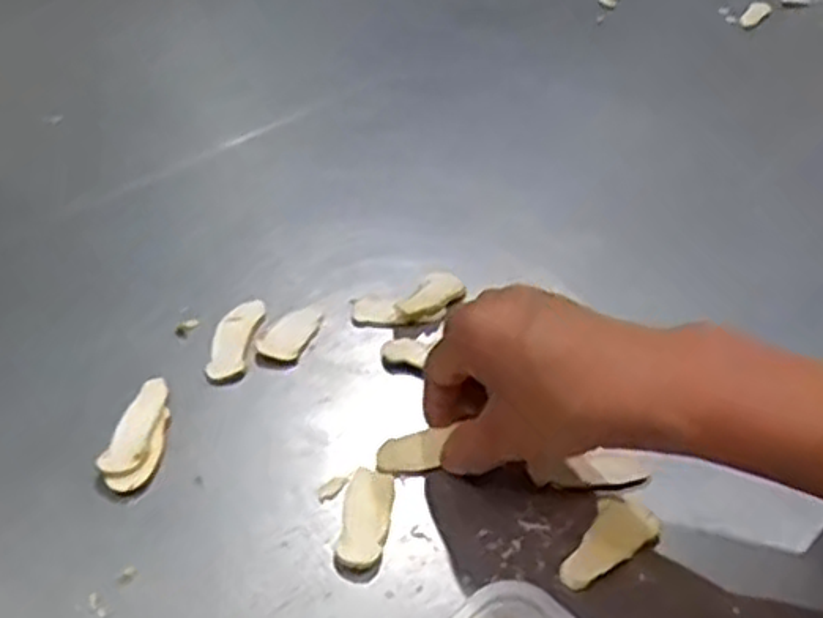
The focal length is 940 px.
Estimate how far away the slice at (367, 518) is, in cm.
41.0
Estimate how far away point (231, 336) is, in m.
0.484
